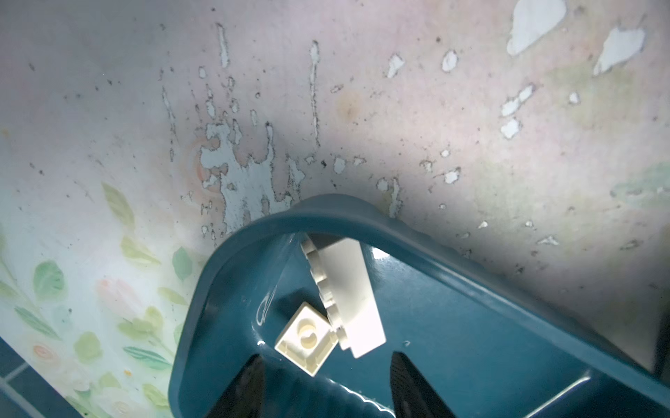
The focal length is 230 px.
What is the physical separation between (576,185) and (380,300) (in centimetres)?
11.3

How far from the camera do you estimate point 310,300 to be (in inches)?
6.24

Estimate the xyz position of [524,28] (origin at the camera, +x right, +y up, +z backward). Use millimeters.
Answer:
(80, 76, -95)

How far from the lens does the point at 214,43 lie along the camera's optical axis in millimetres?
114

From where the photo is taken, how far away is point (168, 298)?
0.185 metres

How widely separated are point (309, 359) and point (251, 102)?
0.151 m

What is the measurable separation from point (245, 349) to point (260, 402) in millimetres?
95

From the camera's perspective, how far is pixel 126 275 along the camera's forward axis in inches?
7.18

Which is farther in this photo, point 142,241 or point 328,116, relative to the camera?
point 142,241

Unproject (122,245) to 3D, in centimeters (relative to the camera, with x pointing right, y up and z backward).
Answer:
(-14.8, -1.1, -17.1)

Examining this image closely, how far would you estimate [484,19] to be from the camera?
3.79 inches

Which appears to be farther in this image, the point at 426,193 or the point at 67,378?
the point at 67,378

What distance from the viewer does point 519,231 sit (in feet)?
0.413

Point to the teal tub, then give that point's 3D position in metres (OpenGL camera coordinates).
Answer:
(452,265), at (0.038, -0.010, -0.070)

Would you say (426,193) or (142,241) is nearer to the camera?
(426,193)

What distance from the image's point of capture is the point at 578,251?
0.410 ft

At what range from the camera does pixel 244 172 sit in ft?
0.449
